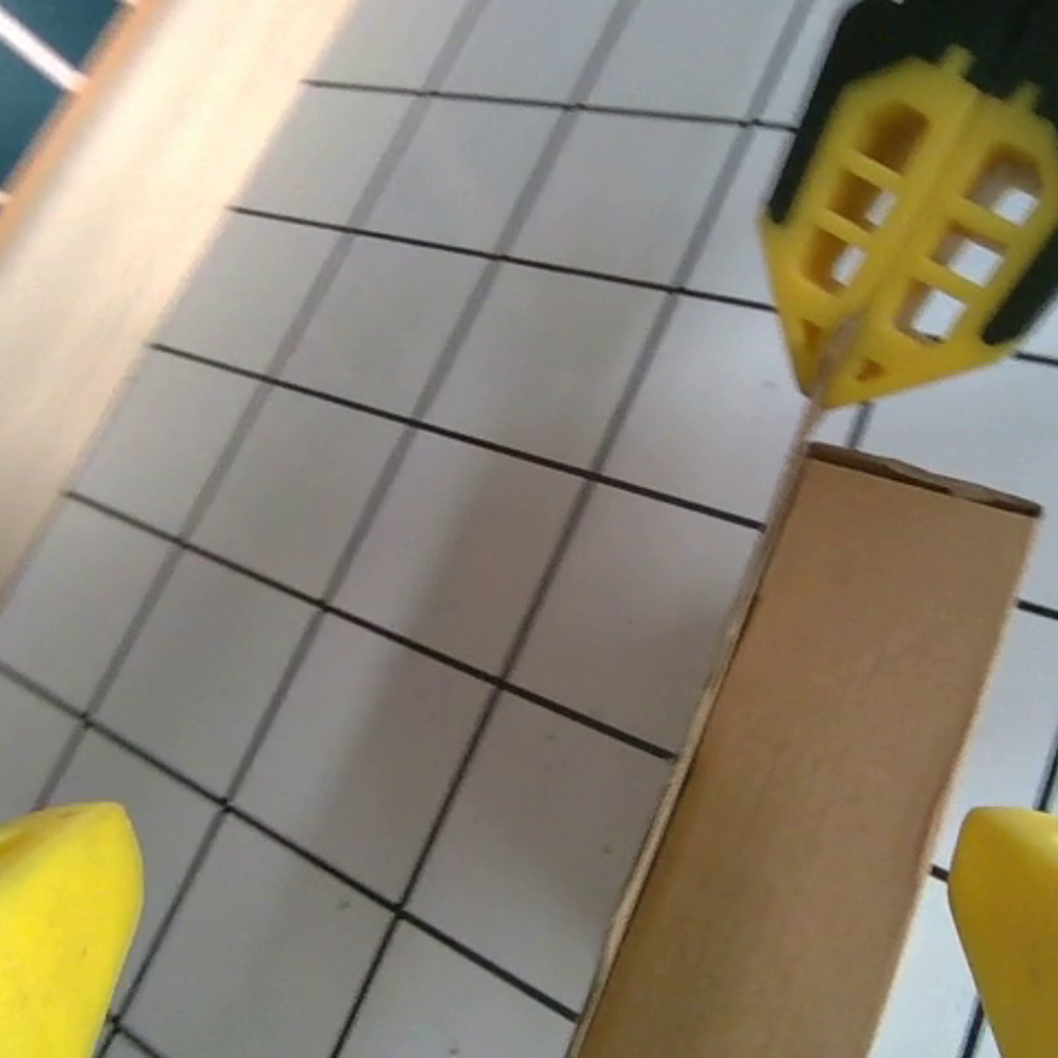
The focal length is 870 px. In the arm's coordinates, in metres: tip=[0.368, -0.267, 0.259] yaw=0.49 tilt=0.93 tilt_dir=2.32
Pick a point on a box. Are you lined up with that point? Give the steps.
Box: pixel (759, 931)
Going straight down, the gripper lands at: (693, 885)
Gap right in the picture ≈ 0.012 m
Gap up in the picture ≈ -0.009 m
Picture right, in the arm's axes = (cos(yaw), sin(yaw)) = (cos(0.49), sin(0.49)) = (0.882, 0.471)
Picture up, in the arm's axes = (-sin(yaw), cos(yaw)) = (-0.471, 0.882)
Move = gap right × picture right + gap up × picture up = 0.012 × (0.882, 0.471) + (-0.009) × (-0.471, 0.882) = (0.015, -0.002) m
Target = tip + move = (0.368, -0.267) + (0.015, -0.002) = (0.383, -0.269) m
Length of the move = √(0.015² + (-0.002)²) = 0.015 m
Lined up (within 0.02 m)? 0.015 < 0.02, so yes
